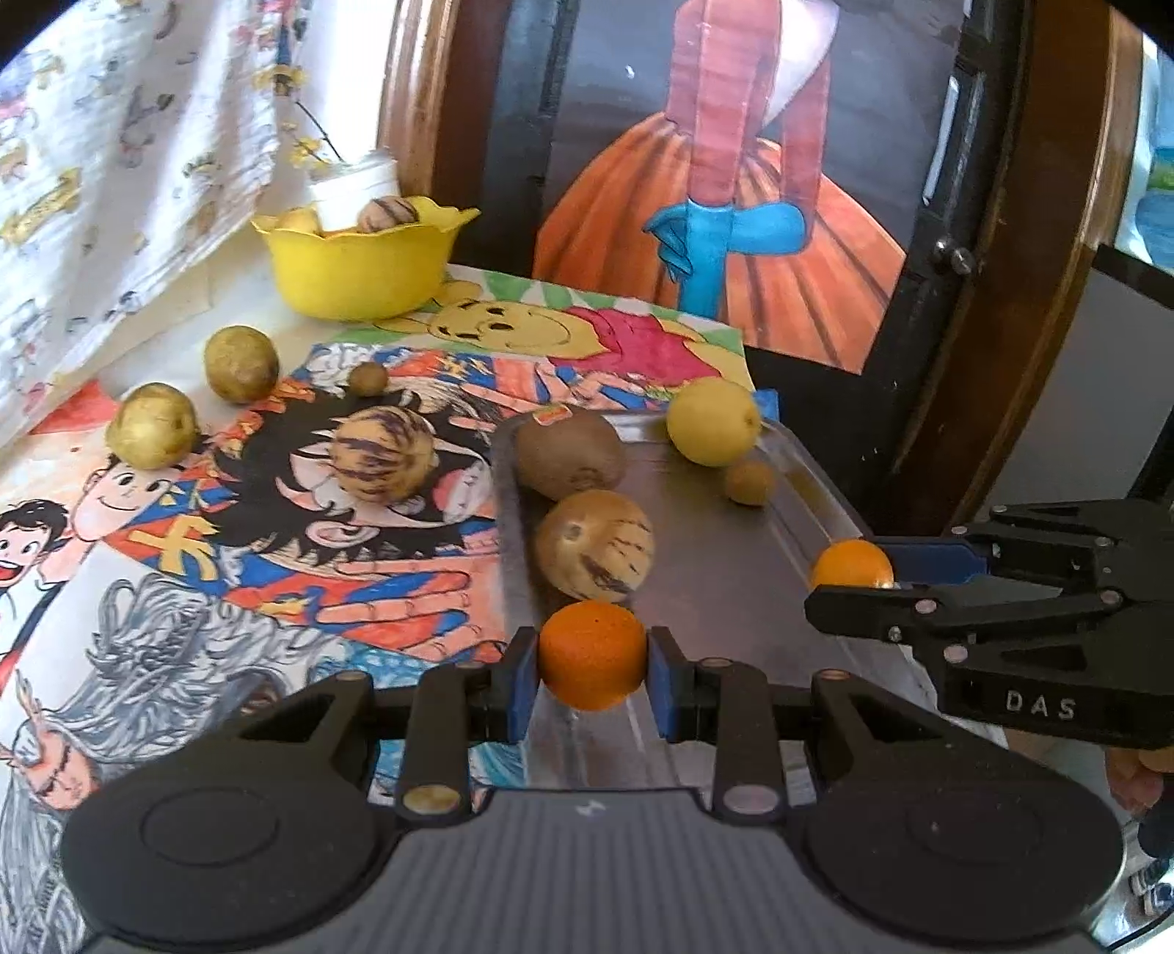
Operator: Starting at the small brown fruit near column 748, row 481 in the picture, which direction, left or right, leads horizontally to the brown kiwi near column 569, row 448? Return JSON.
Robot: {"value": "left"}
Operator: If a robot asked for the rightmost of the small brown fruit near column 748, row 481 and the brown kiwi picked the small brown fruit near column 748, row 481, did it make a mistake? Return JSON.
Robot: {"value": "no"}
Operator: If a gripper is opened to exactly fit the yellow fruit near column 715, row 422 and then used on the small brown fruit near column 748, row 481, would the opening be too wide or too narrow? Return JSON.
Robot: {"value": "too wide"}
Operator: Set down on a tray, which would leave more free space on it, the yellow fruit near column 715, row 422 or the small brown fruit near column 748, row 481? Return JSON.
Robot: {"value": "the small brown fruit"}
